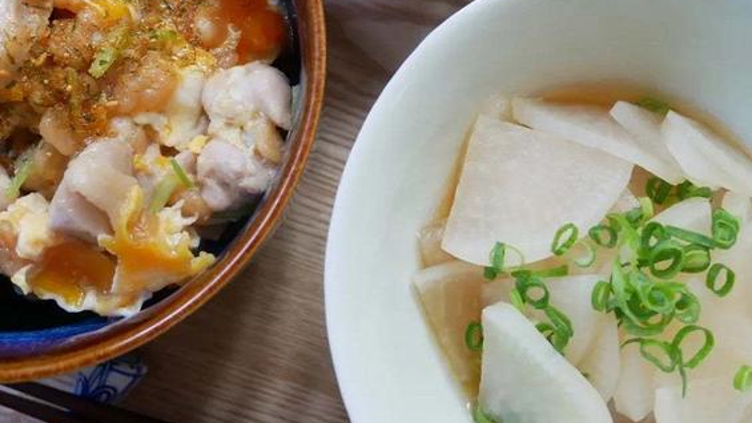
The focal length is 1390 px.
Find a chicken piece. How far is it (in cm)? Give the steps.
Location: (97, 192)
Edge pixels: (72, 234), (125, 142)
Span in pixels = √((125 − 72)² + (234 − 142)²) = 106 px
True span ≈ 2.8 cm
Distance = focal length × true span / span in pixels = 1390 × 2.8 / 106 = 36.7 cm
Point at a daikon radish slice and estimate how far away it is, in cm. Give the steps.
Location: (527, 190)
Edge pixels: (447, 218), (627, 162)
Span in pixels = √((627 − 447)² + (218 − 162)²) = 189 px
True span ≈ 5.2 cm
Distance = focal length × true span / span in pixels = 1390 × 5.2 / 189 = 38.2 cm
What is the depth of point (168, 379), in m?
0.418
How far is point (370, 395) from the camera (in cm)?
35.9
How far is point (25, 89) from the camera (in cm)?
38.0
